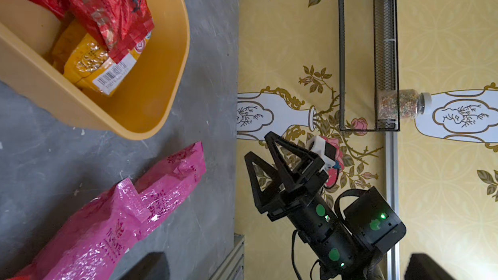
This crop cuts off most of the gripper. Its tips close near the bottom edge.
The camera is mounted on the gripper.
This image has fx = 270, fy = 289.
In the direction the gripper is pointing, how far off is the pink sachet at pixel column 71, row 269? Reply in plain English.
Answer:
0.062 meters from the fingertips.
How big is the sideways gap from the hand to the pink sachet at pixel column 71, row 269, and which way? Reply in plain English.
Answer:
Something like 0.150 meters left.
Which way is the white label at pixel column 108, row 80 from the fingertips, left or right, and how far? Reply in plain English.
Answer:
0.158 meters left to line up with the white label at pixel column 108, row 80.
